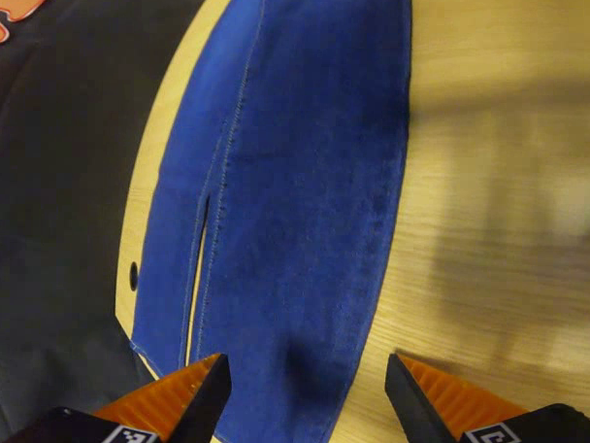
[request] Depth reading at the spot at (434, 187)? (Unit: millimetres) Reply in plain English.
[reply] Roughly 157 millimeters from the viewpoint.
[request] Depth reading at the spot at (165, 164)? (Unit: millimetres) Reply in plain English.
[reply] Roughly 441 millimeters from the viewpoint.
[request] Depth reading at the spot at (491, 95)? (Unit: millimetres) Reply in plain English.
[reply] Roughly 136 millimeters from the viewpoint.
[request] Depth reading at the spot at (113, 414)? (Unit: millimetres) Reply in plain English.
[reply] Roughly 76 millimeters from the viewpoint.
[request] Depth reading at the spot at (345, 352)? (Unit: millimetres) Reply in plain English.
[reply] Roughly 178 millimeters from the viewpoint.
